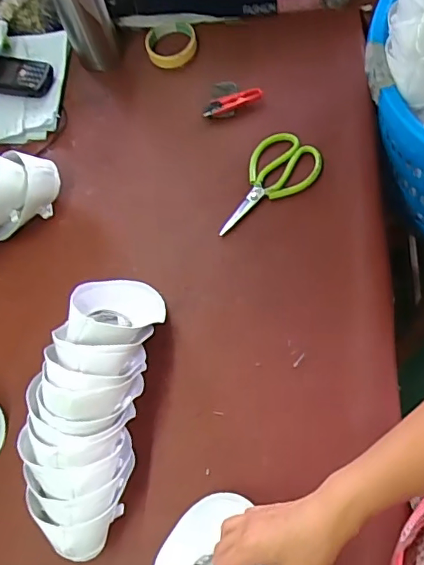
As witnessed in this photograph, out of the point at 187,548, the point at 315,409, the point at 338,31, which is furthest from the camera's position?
the point at 338,31

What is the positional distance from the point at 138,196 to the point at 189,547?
504mm

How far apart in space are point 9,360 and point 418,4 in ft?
2.255

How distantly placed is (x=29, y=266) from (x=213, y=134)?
35.5 centimetres

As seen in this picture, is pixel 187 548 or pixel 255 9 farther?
pixel 255 9

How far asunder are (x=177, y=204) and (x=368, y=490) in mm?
503

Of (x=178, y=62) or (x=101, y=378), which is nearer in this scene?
(x=101, y=378)

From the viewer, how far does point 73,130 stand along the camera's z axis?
34.02 inches

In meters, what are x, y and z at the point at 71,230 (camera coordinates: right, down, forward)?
(-0.213, -0.078, 0.775)

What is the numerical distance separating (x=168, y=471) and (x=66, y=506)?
13.1cm

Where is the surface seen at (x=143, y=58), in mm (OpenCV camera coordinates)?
(-118, -386, 905)

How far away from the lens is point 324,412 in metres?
0.615

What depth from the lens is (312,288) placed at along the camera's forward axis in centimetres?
70.5

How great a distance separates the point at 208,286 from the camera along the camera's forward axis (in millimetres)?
710

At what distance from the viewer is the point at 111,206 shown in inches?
31.01

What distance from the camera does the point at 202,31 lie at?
91.4 centimetres

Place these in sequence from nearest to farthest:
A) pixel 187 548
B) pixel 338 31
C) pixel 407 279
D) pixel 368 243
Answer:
pixel 187 548 < pixel 368 243 < pixel 338 31 < pixel 407 279

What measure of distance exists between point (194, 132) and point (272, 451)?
0.512 metres

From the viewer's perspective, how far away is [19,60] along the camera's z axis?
926 millimetres

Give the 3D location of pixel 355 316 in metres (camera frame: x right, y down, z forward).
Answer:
(0.193, 0.046, 0.679)

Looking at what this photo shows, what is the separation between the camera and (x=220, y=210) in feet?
2.501

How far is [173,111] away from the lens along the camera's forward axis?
2.773 feet

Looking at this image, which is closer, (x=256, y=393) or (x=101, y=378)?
(x=101, y=378)
